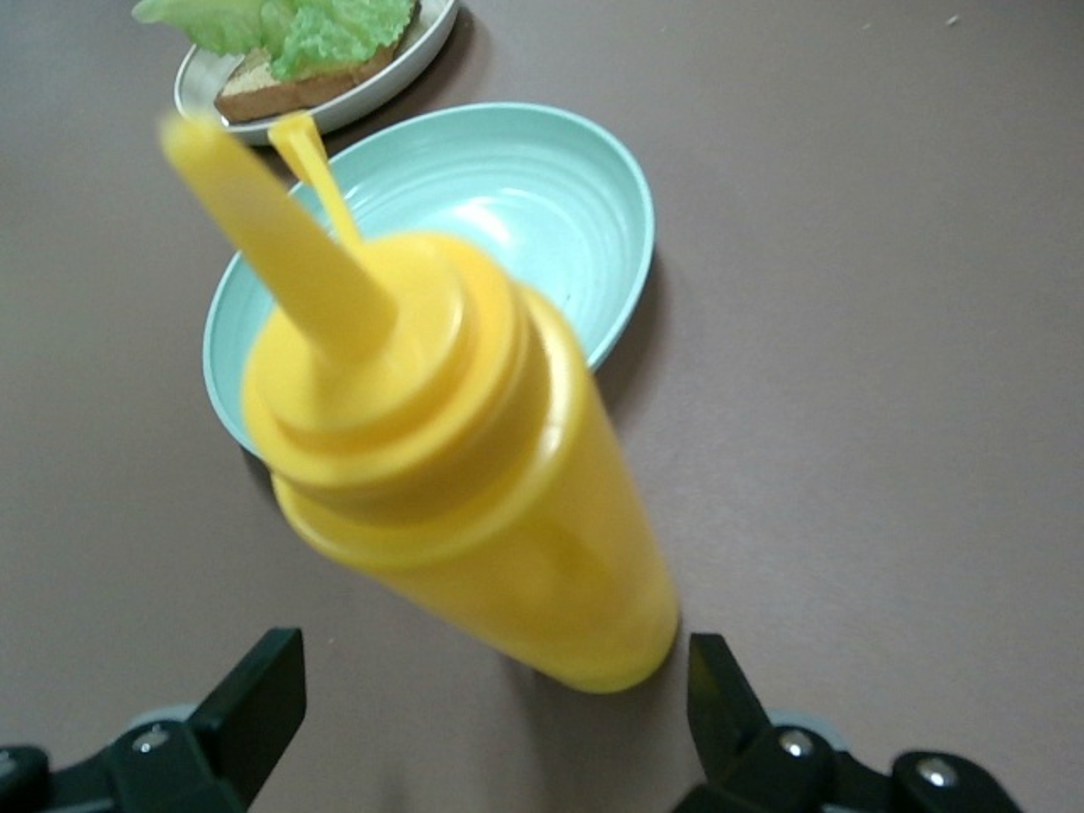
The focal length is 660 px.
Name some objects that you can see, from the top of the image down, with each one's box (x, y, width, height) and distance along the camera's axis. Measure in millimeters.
- white plate: [174, 0, 285, 146]; 429 mm
- bread slice: [215, 3, 205, 121]; 398 mm
- turquoise plate: [203, 103, 451, 351]; 297 mm
- yellow squeeze bottle: [163, 119, 516, 574]; 74 mm

